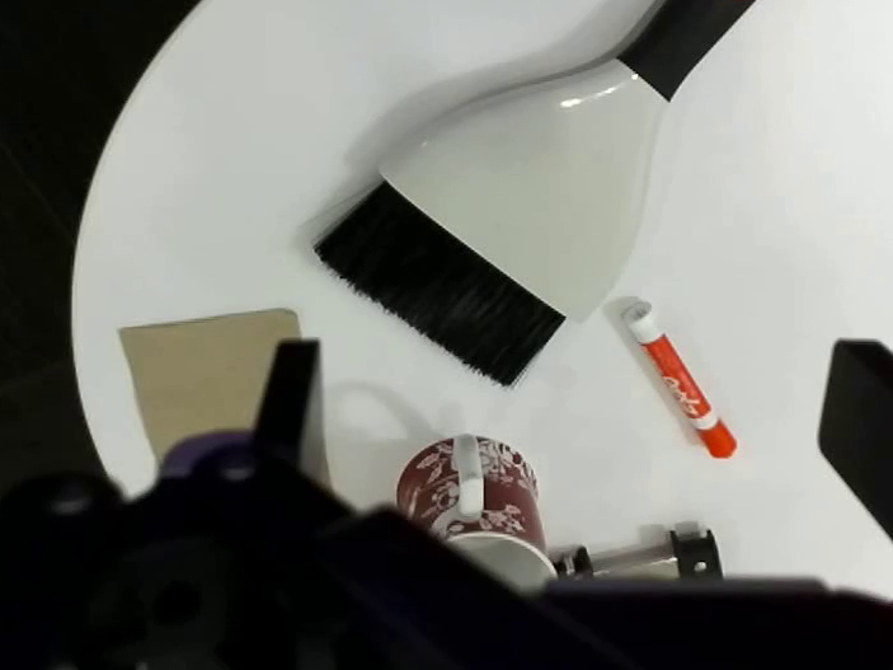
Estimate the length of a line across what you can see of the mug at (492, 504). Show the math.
Actual size ≈ 9.5 cm
Edges: (414, 455), (543, 536)
Size in the image = √((543 - 414)² + (536 - 455)²) = 152 px
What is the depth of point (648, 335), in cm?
54.3
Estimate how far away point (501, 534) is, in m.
0.505
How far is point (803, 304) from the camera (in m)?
0.554
